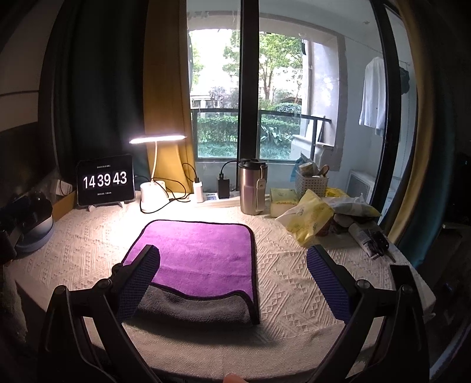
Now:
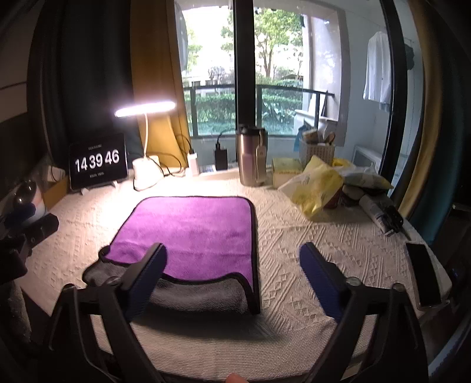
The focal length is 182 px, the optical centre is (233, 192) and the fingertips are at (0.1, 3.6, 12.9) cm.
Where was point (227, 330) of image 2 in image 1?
[232, 337]
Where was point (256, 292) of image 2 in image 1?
[256, 306]
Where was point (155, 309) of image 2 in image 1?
[170, 320]
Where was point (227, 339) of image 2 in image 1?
[232, 345]
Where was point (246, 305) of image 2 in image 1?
[249, 316]
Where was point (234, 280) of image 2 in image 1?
[238, 297]
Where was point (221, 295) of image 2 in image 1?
[227, 308]
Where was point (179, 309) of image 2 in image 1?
[191, 320]
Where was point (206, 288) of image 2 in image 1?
[214, 303]
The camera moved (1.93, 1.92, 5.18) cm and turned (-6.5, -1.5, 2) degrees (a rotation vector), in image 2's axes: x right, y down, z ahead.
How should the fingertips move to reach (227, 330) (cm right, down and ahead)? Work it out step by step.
Same point in image 1: (232, 337)
Lens distortion: too large to triangulate
Depth ≈ 18.5 cm
Right of the camera ≈ -0.8 cm
Down from the camera ≈ 17.7 cm
Offset = (right, down, depth) − fingertips = (-0.8, 17.7, 18.5) − (0.1, 3.6, 12.9) = (-0.9, 14.1, 5.6) cm
If I closed now, would that point be between the fingertips? no
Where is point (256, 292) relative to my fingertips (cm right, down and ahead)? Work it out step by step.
Same point in image 1: (256, 306)
Lens distortion: too large to triangulate
Depth ≈ 23.5 cm
Right of the camera ≈ 3.5 cm
Down from the camera ≈ 14.5 cm
Offset = (right, down, depth) − fingertips = (3.5, 14.5, 23.5) − (0.1, 3.6, 12.9) = (3.4, 10.9, 10.6) cm
If I closed now, would that point be between the fingertips? no
